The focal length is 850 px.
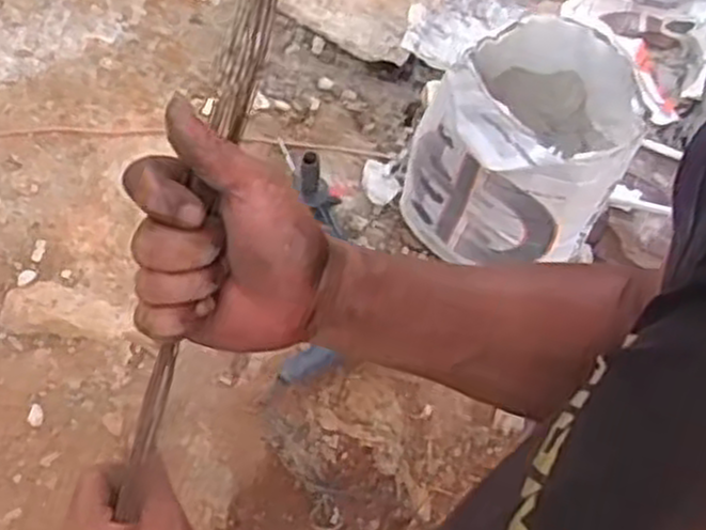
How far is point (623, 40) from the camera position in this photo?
6.613 feet

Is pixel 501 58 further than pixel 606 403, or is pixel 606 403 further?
pixel 501 58

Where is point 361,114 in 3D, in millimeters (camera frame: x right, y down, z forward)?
(17, -317, 1794)

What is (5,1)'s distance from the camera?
5.647ft

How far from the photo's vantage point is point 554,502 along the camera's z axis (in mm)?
334

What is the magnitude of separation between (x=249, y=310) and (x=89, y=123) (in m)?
1.316

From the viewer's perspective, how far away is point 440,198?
153.7cm

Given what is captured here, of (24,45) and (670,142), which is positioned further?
(670,142)

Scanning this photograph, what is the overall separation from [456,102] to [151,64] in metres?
0.684

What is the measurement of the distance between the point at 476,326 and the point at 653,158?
4.807 ft

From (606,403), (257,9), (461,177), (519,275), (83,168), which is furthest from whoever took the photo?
(257,9)

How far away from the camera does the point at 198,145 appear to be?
0.388m

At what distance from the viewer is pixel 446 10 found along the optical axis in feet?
6.100

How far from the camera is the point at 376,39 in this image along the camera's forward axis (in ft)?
5.901

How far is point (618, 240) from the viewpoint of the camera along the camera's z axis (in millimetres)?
1710

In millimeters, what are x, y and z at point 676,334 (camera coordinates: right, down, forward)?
(122, 26, 335)

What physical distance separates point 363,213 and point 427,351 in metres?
1.225

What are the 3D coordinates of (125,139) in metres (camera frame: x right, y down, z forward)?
(-0.441, -0.244, 1.608)

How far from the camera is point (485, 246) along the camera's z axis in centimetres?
153.9

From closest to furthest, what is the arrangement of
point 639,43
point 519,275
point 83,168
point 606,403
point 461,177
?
point 606,403, point 519,275, point 461,177, point 83,168, point 639,43

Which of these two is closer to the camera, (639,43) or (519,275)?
(519,275)

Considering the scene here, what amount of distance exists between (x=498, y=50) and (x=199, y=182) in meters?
1.101

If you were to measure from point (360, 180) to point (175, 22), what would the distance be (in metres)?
0.502
